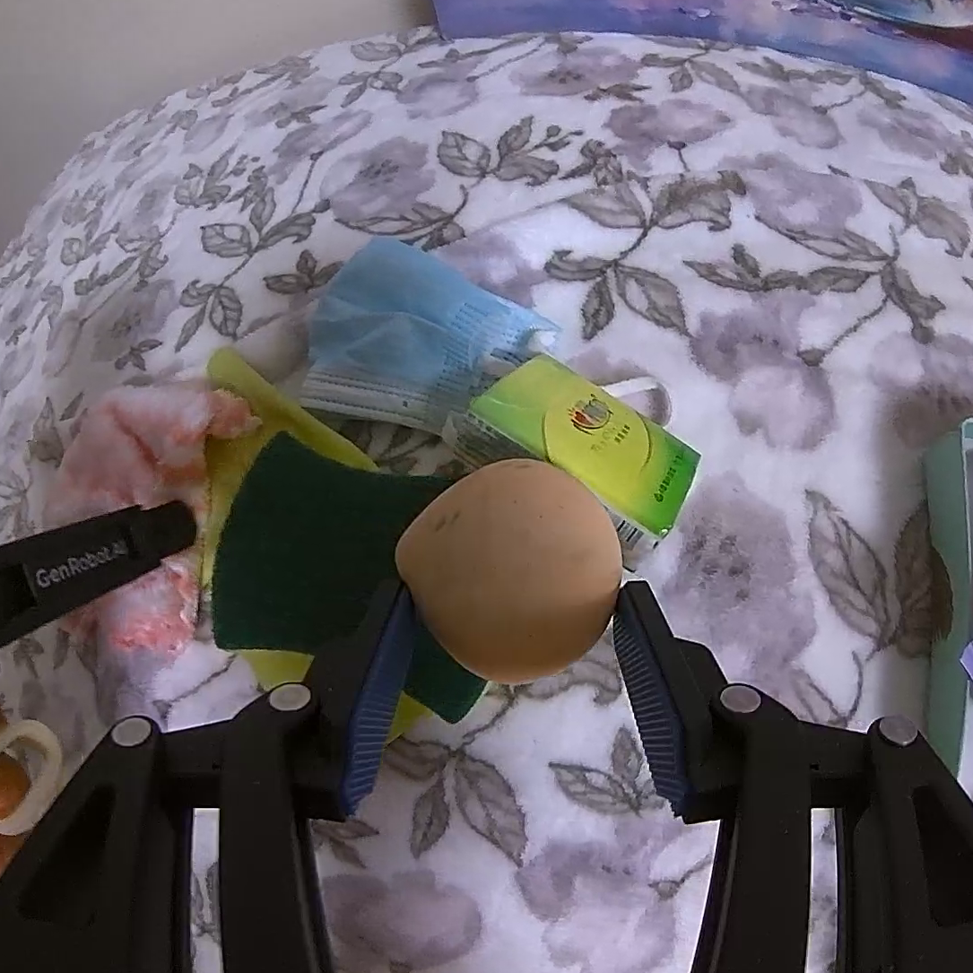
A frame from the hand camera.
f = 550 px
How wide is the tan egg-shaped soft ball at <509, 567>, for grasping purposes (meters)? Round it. Close to 0.05 meters.
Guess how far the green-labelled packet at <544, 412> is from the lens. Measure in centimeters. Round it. Estimated at 15 centimeters.
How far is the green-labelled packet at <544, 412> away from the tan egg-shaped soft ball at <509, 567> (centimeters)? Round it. approx 6 centimeters
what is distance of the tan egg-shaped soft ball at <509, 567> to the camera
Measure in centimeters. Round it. Roughly 11 centimeters.
